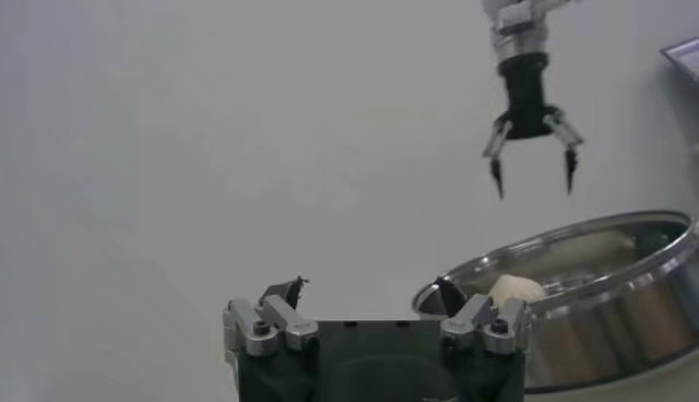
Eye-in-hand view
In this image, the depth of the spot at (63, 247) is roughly 660 millimeters.
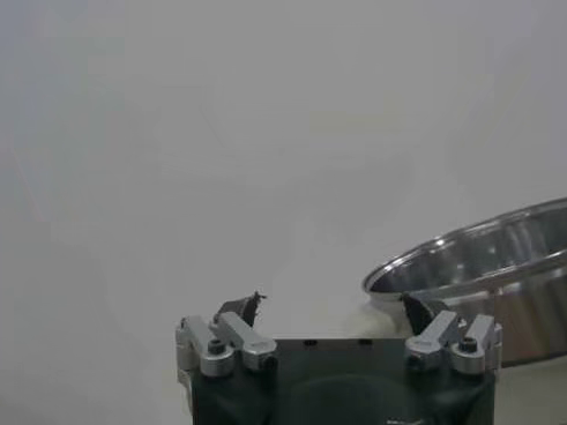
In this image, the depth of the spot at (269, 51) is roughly 753 millimeters.
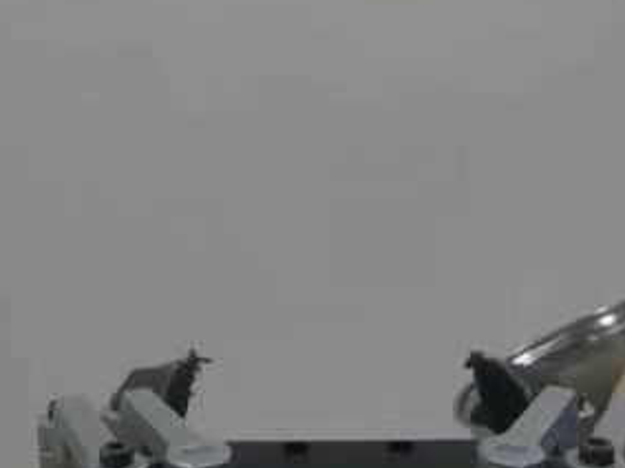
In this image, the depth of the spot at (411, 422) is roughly 730 millimeters.
